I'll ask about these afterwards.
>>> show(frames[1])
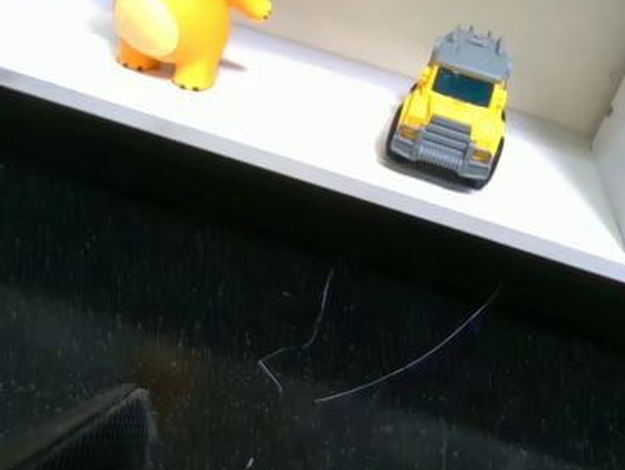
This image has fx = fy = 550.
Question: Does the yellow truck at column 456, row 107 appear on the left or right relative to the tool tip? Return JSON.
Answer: {"estimate": "right"}

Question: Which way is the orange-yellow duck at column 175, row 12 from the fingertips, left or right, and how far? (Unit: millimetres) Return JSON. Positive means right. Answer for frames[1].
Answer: {"right_mm": -132}

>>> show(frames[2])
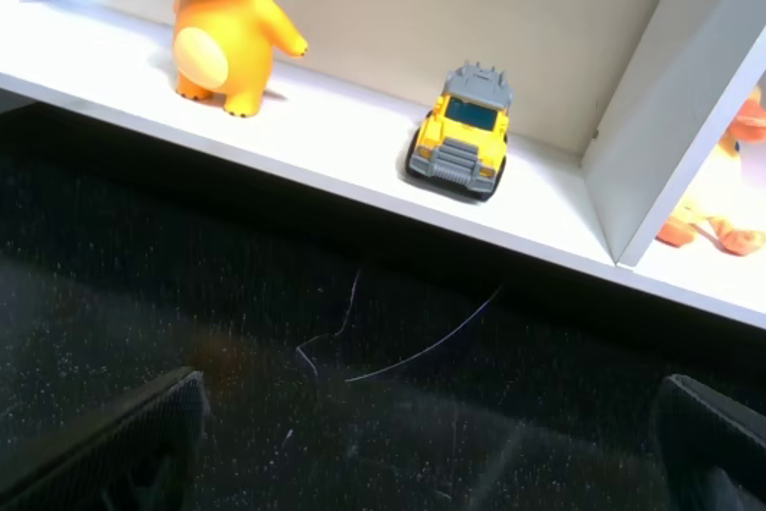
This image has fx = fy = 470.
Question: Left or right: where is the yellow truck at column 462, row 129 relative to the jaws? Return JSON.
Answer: {"estimate": "right"}

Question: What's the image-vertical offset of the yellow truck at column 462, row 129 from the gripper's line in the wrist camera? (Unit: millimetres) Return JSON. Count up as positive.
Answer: {"up_mm": 17}

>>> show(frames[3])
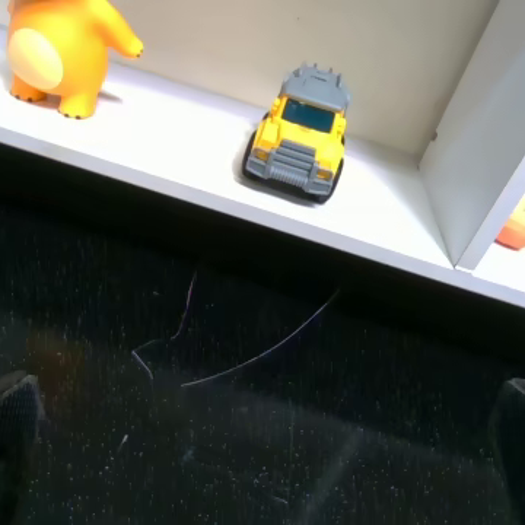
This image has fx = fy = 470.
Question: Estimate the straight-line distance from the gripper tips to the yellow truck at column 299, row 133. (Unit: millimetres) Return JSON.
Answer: {"estimate_mm": 232}

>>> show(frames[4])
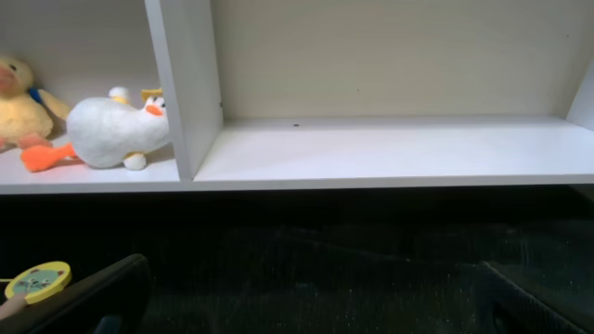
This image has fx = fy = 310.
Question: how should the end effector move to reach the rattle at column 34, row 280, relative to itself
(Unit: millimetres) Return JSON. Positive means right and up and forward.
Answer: {"right_mm": -259, "up_mm": -163, "forward_mm": 132}

